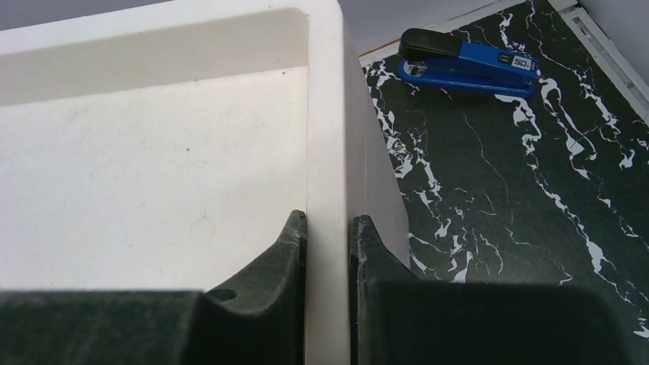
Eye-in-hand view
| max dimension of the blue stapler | 14.5 centimetres |
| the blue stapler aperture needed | 5.0 centimetres |
